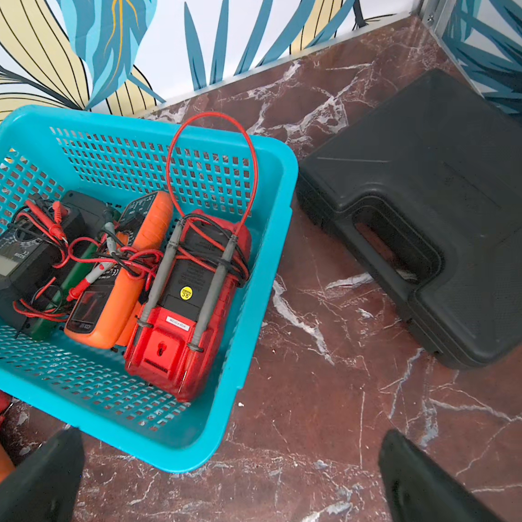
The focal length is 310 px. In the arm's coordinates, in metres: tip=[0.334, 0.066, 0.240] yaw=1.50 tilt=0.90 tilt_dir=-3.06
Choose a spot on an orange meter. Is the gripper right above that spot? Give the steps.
Orange meter: pixel (117, 293)
Where the gripper would land: (270, 428)
Gap right in the picture ≈ -0.136 m
Gap up in the picture ≈ 0.110 m
Picture right, in the arm's axes = (cos(yaw), sin(yaw)) = (cos(1.50), sin(1.50)) = (0.071, 0.997)
Picture up, in the arm's axes = (-sin(yaw), cos(yaw)) = (-0.997, 0.071)
Move = gap right × picture right + gap up × picture up = -0.136 × (0.071, 0.997) + 0.110 × (-0.997, 0.071) = (-0.119, -0.128) m
Target = tip + move = (0.334, 0.066) + (-0.119, -0.128) = (0.215, -0.062) m
Distance to move = √((-0.119)² + (-0.128)²) = 0.175 m
Lined up (within 0.02 m)? 0.175 ≥ 0.02, so no
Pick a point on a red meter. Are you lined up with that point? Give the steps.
Red meter: pixel (188, 309)
Where the gripper would land: (270, 428)
Gap right in the picture ≈ -0.071 m
Gap up in the picture ≈ 0.098 m
Picture right, in the arm's axes = (cos(yaw), sin(yaw)) = (cos(1.50), sin(1.50)) = (0.071, 0.997)
Picture up, in the arm's axes = (-sin(yaw), cos(yaw)) = (-0.997, 0.071)
Move = gap right × picture right + gap up × picture up = -0.071 × (0.071, 0.997) + 0.098 × (-0.997, 0.071) = (-0.103, -0.064) m
Target = tip + move = (0.334, 0.066) + (-0.103, -0.064) = (0.231, 0.002) m
Distance to move = √((-0.103)² + (-0.064)²) = 0.121 m
Lined up (within 0.02 m)? 0.121 ≥ 0.02, so no
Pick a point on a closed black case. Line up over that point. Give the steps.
Closed black case: pixel (482, 213)
Where the gripper would land: (270, 428)
Gap right in the picture ≈ 0.195 m
Gap up in the picture ≈ 0.159 m
Picture right, in the arm's axes = (cos(yaw), sin(yaw)) = (cos(1.50), sin(1.50)) = (0.071, 0.997)
Picture up, in the arm's axes = (-sin(yaw), cos(yaw)) = (-0.997, 0.071)
Move = gap right × picture right + gap up × picture up = 0.195 × (0.071, 0.997) + 0.159 × (-0.997, 0.071) = (-0.145, 0.206) m
Target = tip + move = (0.334, 0.066) + (-0.145, 0.206) = (0.189, 0.272) m
Distance to move = √((-0.145)² + 0.206²) = 0.252 m
Lined up before the move (within 0.02 m)? 0.252 ≥ 0.02, so no
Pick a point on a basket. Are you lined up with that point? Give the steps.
Basket: pixel (135, 416)
Where the gripper would land: (270, 428)
Gap right in the picture ≈ -0.100 m
Gap up in the picture ≈ 0.008 m
Picture right, in the arm's axes = (cos(yaw), sin(yaw)) = (cos(1.50), sin(1.50)) = (0.071, 0.997)
Picture up, in the arm's axes = (-sin(yaw), cos(yaw)) = (-0.997, 0.071)
Move = gap right × picture right + gap up × picture up = -0.100 × (0.071, 0.997) + 0.008 × (-0.997, 0.071) = (-0.015, -0.099) m
Target = tip + move = (0.334, 0.066) + (-0.015, -0.099) = (0.319, -0.033) m
Distance to move = √((-0.015)² + (-0.099)²) = 0.100 m
Lined up (within 0.02 m)? 0.100 ≥ 0.02, so no
